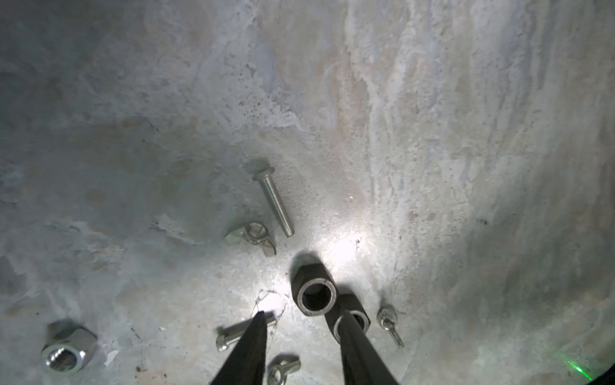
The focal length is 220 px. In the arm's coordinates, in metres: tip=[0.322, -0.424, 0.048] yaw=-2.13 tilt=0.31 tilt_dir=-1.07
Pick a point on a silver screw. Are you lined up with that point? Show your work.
Silver screw: at (263, 177)
Going straight down, the gripper lands at: (298, 284)
Error right in the image ~ -0.017 m
Error up in the image ~ 0.054 m
Image right, in the arm's axes = (cos(yaw), sin(yaw)) = (cos(-2.13), sin(-2.13)) = (-0.531, -0.848)
Image up, in the arm's axes = (-sin(yaw), cos(yaw)) = (0.848, -0.531)
Move = error right * image right + error up * image up = -0.017 * (-0.531, -0.848) + 0.054 * (0.848, -0.531) = (0.055, -0.014) m
New position = tip + move = (0.322, -0.424) + (0.055, -0.014) = (0.377, -0.438) m
Distance to move = sqrt(0.055**2 + (-0.014)**2) = 0.057 m
Lined up (within 0.02 m)? 0.057 >= 0.02, so no
